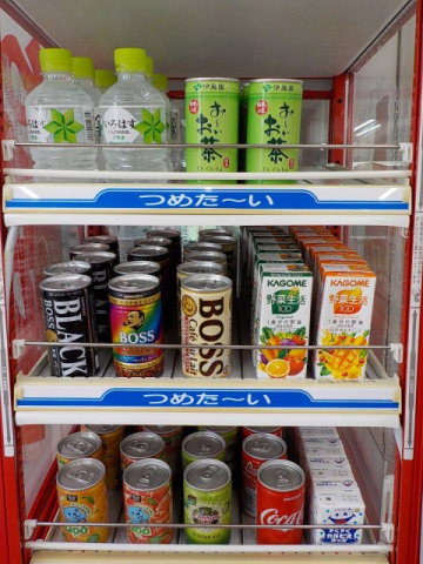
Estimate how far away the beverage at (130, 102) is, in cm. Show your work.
Opposite edges: (132, 47), (135, 171)
Real size ≈ 12.7 cm
Size in pixels = √((135 − 132)² + (171 − 47)²) = 124 px
Focal length ≈ 490 px
Depth = focal length × real size / size in pixels = 490 × 12.7 / 124 = 50.2 cm
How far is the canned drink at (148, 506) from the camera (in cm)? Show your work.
Opposite edges: (148, 458), (147, 543)
Real size ≈ 9.7 cm
Size in pixels = √((148 − 147)² + (543 − 458)²) = 85 px
Depth = focal length × real size / size in pixels = 490 × 9.7 / 85 = 55.9 cm
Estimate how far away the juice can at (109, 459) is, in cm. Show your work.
Opposite edges: (110, 425), (110, 489)
Real size ≈ 8.6 cm
Size in pixels = 489 − 425 = 64 px
Depth = focal length × real size / size in pixels = 490 × 8.6 / 64 = 65.8 cm
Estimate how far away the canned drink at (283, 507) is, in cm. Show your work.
Opposite edges: (280, 459), (280, 545)
Real size ≈ 9.8 cm
Size in pixels = 545 − 459 = 86 px
Depth = focal length × real size / size in pixels = 490 × 9.8 / 86 = 55.8 cm
